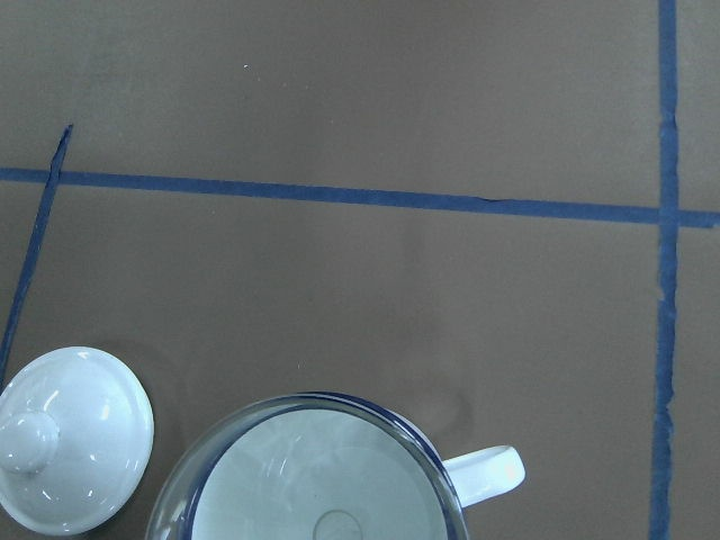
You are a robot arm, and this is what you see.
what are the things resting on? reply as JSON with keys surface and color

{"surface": "flat, plain surface", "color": "brownish grey"}

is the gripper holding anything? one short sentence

No gripper fingers are visible, so I can't tell if it's holding anything.

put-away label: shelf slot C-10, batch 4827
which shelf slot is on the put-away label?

slot C-10

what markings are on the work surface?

blue tape-like lines

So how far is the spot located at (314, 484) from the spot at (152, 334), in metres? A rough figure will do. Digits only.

0.17

